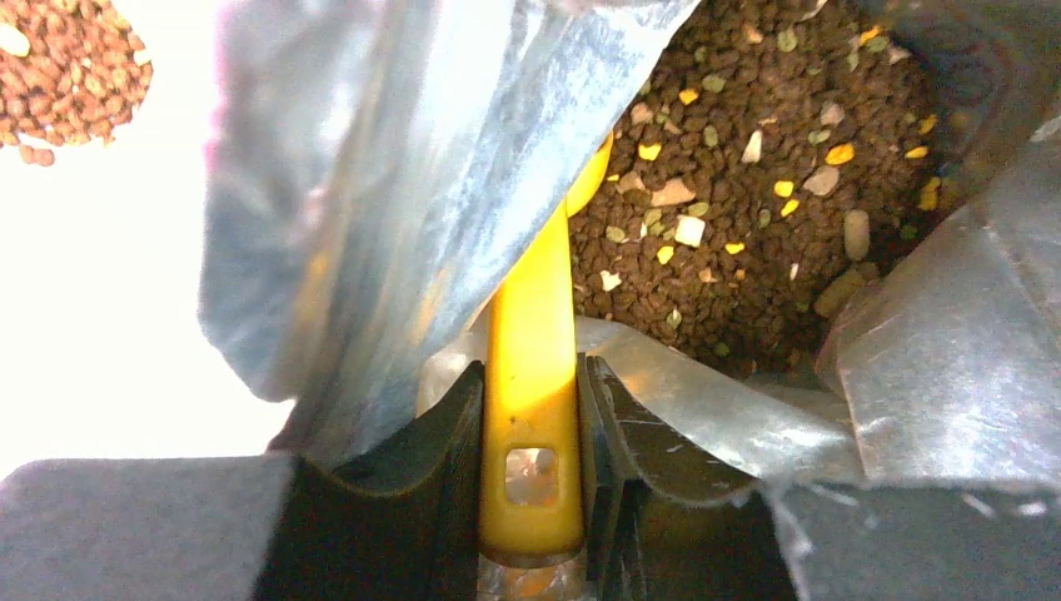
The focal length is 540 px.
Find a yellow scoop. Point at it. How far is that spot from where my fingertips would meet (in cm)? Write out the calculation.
Where the fingertips would meet: at (539, 371), depth ≈ 14.9 cm
Yellow scoop: at (532, 495), depth ≈ 10.9 cm
Ahead = object depth − fingertip depth = 10.9 − 14.9 = -4.0 cm
Right of the fingertips ≈ -0.1 cm
Down from the fingertips ≈ 2.0 cm
Distance = √(ahead² + right² + down²) = √((-4.0)² + (-0.1)² + 2.0²) = 4.5 cm
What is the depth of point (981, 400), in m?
0.127
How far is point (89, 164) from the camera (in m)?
0.238
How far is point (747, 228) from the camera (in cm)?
22.0
